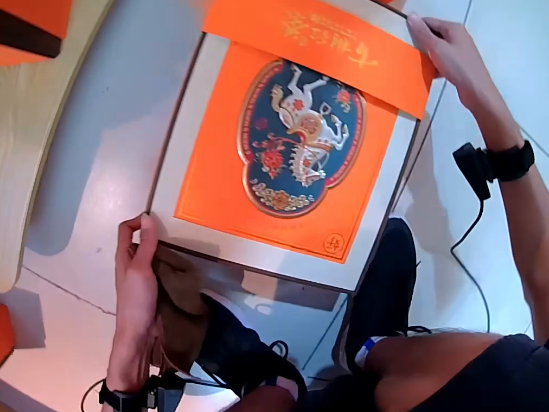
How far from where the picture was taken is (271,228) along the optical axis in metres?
0.372

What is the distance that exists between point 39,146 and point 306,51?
315 mm

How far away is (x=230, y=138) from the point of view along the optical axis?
1.117 ft

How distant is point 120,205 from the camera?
43.3 cm

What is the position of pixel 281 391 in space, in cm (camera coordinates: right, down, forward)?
(1.0, 25.1, 39.9)

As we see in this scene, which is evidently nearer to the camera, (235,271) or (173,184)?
(173,184)

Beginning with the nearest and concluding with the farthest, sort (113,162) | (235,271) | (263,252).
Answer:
(263,252)
(113,162)
(235,271)

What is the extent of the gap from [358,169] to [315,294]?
234 millimetres

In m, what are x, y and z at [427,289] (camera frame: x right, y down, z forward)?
(0.286, 0.161, 0.565)

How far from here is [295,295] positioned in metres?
0.510

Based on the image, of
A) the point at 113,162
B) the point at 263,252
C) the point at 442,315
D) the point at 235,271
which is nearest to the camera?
the point at 263,252

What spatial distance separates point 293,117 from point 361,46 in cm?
11.3

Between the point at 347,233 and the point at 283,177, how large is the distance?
0.104m

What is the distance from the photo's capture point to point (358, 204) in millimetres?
383

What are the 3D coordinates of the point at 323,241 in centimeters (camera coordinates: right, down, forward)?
(5.7, 4.2, 38.6)

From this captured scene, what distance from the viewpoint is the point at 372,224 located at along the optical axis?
388mm

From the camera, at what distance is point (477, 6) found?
442 mm

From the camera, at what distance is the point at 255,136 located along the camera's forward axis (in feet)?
1.126

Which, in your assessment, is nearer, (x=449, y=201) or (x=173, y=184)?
(x=173, y=184)

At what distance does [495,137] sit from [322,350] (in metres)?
0.442

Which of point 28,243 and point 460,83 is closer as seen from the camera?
point 460,83

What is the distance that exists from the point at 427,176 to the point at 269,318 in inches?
13.51

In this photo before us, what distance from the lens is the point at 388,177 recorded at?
37.7cm
